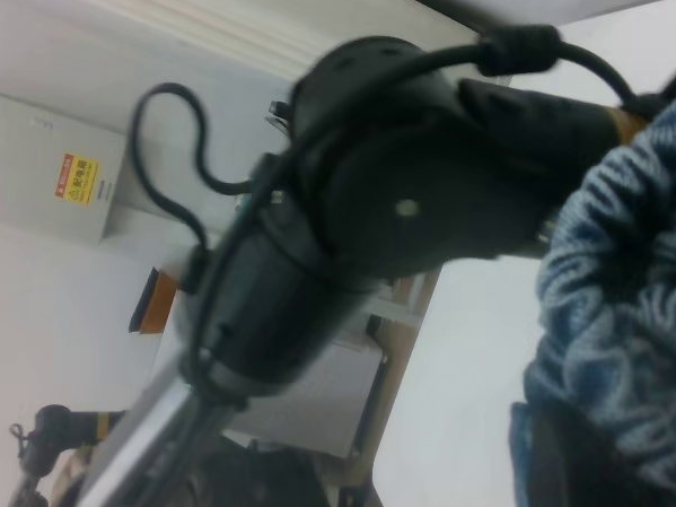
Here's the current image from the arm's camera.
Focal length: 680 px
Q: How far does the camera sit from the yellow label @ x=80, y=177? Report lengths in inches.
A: Depth: 115.5 inches.
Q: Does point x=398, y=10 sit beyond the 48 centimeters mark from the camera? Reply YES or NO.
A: YES
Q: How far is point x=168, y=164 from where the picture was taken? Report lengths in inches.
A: About 117.8 inches.
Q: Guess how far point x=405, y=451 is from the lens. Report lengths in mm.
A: It's roughly 831 millimeters from the lens.
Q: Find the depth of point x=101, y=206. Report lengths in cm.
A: I'd estimate 299.2 centimeters.
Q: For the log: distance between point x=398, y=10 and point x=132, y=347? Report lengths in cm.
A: About 274.1 centimeters.
